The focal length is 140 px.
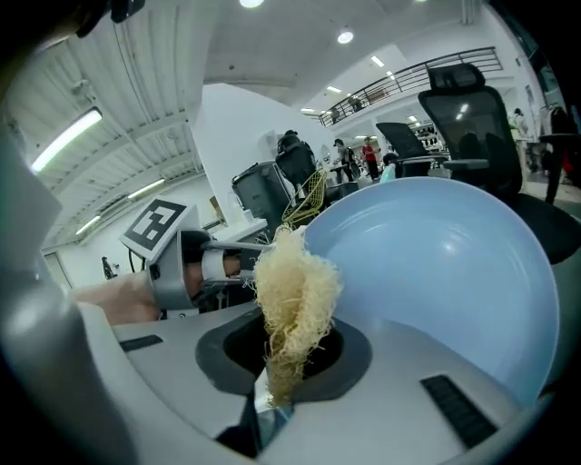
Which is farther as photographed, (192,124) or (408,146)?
(192,124)

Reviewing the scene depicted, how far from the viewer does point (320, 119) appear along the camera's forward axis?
16.168 ft

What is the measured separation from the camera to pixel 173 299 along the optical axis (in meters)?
0.075

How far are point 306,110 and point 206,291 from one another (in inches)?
284.59

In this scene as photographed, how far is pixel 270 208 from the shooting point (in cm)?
156.4

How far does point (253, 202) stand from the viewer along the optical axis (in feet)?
5.241

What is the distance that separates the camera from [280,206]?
5.298ft

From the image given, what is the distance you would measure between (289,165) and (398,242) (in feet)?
4.484

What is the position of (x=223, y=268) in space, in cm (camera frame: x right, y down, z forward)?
(-5.4, 3.1, 10.1)

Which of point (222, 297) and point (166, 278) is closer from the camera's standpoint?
point (166, 278)

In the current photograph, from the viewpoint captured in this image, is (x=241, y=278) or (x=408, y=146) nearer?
(x=241, y=278)

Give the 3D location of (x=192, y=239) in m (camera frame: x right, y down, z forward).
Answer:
(-0.080, 0.008, 0.097)

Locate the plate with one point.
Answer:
(437, 264)

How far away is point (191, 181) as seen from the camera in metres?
3.879

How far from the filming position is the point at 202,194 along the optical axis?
4.125 meters

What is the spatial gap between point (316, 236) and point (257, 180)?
4.834ft

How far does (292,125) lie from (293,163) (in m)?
2.490

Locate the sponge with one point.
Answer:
[295,295]

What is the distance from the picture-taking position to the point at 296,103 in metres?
4.608
